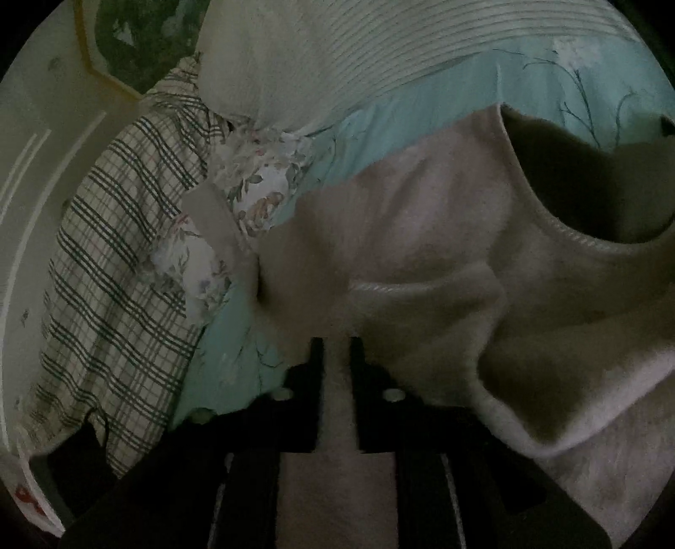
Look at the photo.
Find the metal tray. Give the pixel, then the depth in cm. Not found.
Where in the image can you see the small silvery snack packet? Not in this picture.
how far away is the surface at (x=177, y=221) from the camera in this shot Approx. 47.0 centimetres.
Find the plaid cloth and give the pixel. (x=118, y=262)
